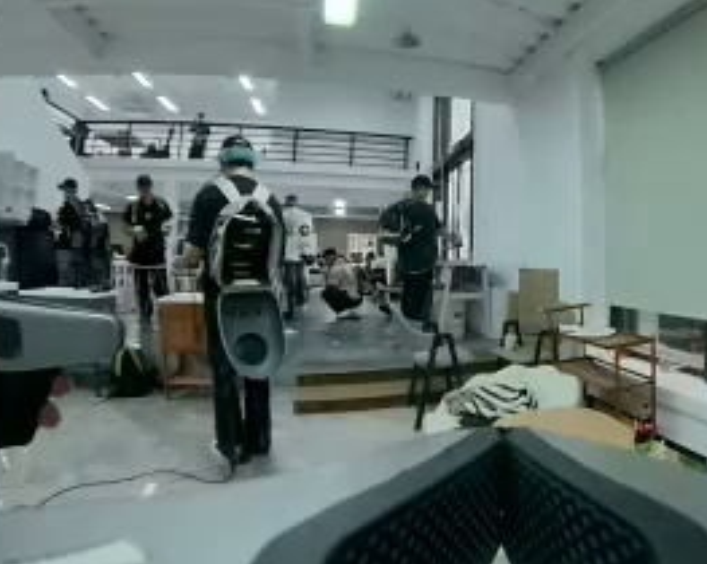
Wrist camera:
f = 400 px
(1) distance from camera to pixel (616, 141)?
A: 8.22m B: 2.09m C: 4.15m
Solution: B
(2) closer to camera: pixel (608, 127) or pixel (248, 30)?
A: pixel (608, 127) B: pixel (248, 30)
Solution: A
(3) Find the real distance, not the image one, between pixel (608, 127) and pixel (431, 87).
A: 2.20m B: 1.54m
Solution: B
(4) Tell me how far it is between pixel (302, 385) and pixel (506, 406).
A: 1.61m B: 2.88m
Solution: A
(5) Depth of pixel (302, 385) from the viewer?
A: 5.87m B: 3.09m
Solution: B
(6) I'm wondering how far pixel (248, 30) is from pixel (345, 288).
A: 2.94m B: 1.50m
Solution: A
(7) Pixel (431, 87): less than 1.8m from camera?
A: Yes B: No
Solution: B
